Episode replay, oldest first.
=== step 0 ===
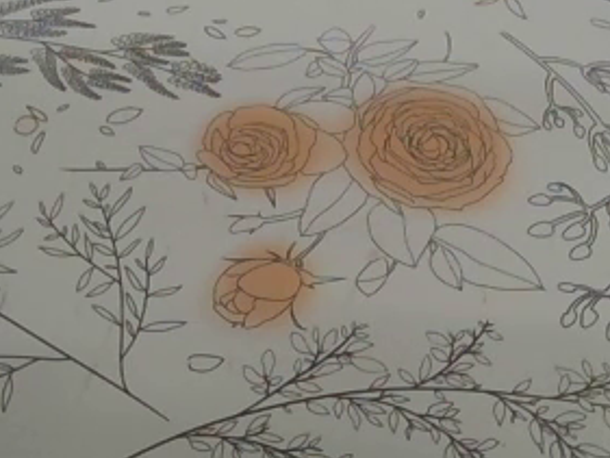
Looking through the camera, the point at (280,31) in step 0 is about 0.23 m away.
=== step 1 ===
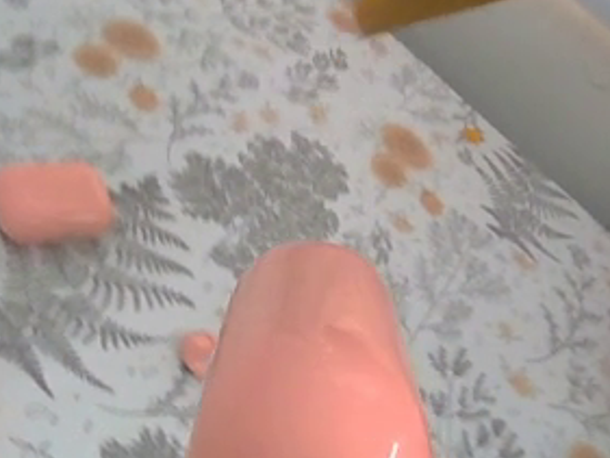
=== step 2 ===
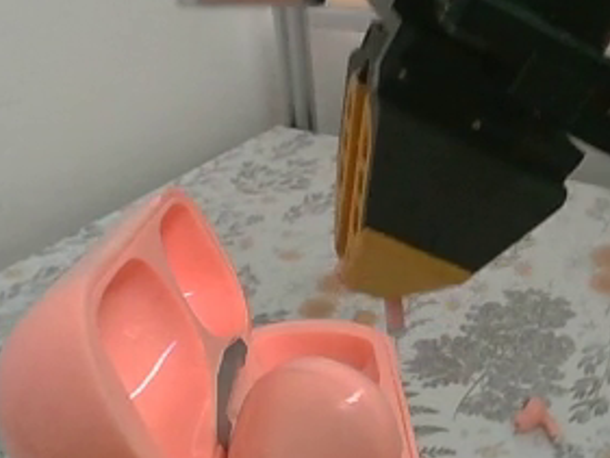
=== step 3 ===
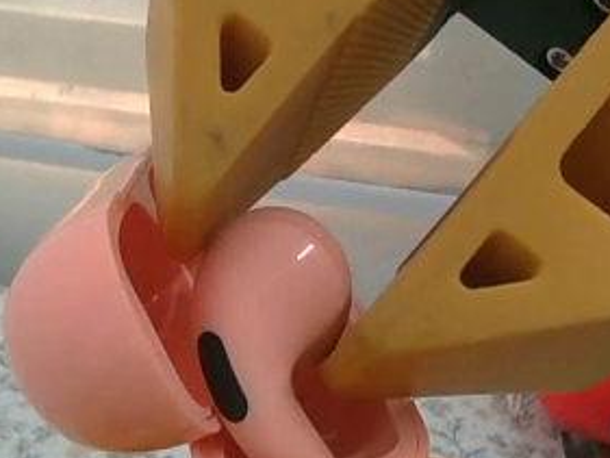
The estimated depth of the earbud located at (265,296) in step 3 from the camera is 0.07 m.
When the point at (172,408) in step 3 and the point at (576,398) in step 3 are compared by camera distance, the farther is the point at (576,398) in step 3.
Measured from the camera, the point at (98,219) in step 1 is 0.43 m away.
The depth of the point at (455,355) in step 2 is 0.58 m.
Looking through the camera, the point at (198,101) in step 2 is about 0.95 m away.
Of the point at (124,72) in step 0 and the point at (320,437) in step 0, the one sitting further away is the point at (124,72) in step 0.
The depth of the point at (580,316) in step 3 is 0.07 m.
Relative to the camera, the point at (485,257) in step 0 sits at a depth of 0.19 m.
